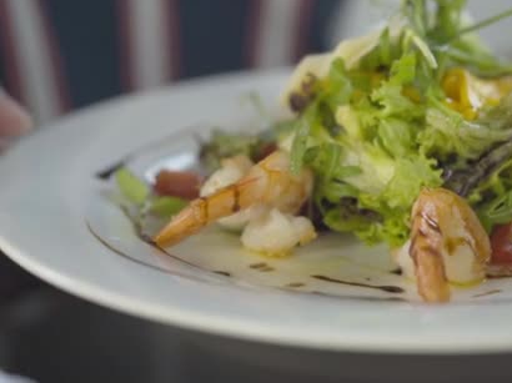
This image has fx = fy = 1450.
the depth at the shrimp tail at column 242, row 197? Measure in meters. Just the number. Answer: 0.489
Which one is closer to the lens, point column 488, row 177 or point column 169, row 311, in this image? Answer: point column 169, row 311
Depth reading at point column 321, row 165? Measure in meters. Just the number. Answer: 0.516
